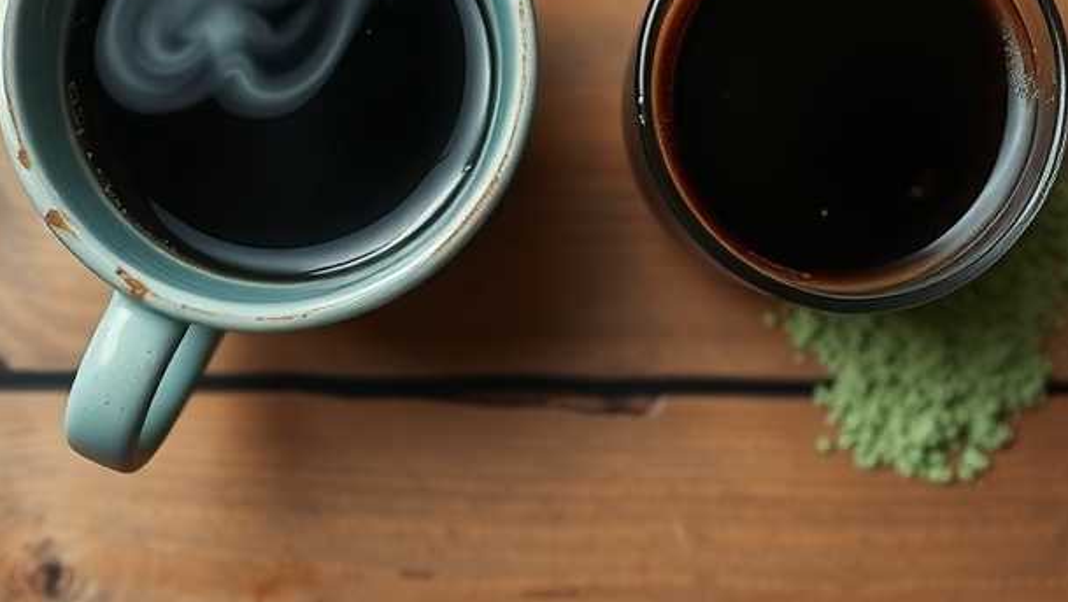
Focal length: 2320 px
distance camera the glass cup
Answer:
Approximately 402 mm.
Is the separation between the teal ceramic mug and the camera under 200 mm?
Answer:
no
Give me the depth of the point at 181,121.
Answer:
Looks like 401 mm.
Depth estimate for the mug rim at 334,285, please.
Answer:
376 mm or so.
